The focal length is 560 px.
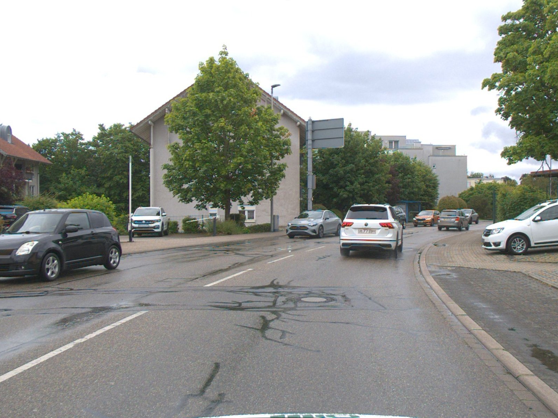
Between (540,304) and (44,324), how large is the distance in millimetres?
7315

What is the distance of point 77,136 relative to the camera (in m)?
78.1

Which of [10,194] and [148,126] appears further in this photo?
[148,126]

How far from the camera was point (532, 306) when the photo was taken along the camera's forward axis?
28.6ft

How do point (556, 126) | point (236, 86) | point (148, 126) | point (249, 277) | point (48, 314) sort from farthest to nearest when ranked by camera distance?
point (148, 126)
point (236, 86)
point (556, 126)
point (249, 277)
point (48, 314)

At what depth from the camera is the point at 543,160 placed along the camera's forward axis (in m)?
22.5

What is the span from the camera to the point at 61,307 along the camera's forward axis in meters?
8.58

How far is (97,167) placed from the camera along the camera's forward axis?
77809 millimetres

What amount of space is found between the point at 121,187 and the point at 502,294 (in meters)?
72.8

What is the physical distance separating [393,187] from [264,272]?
4948 cm

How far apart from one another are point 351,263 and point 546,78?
1063 cm

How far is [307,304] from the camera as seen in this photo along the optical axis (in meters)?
9.04

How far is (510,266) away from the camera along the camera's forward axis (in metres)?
13.9

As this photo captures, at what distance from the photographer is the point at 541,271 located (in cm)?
1251

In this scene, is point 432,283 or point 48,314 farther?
point 432,283

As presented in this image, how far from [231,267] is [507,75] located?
1383cm

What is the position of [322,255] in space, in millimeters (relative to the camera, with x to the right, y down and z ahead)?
(1378, 1432, 18026)

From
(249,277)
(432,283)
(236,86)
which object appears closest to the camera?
(432,283)

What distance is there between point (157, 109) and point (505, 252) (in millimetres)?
32146

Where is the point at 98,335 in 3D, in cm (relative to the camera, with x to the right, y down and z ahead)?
(-210, 140, 656)

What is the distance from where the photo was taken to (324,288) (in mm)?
10697

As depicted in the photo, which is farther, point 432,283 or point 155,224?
point 155,224

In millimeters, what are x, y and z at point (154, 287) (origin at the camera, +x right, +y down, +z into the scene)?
(-2347, 1421, 10680)
